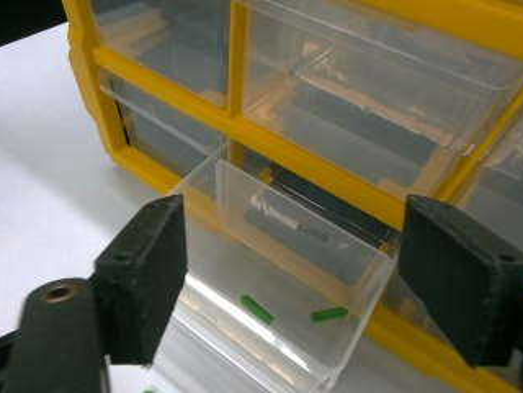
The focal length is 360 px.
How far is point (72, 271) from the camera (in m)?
0.266
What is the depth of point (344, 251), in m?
0.202
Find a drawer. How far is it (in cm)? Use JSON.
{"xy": [379, 92], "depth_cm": 14.9}
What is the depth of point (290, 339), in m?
0.247
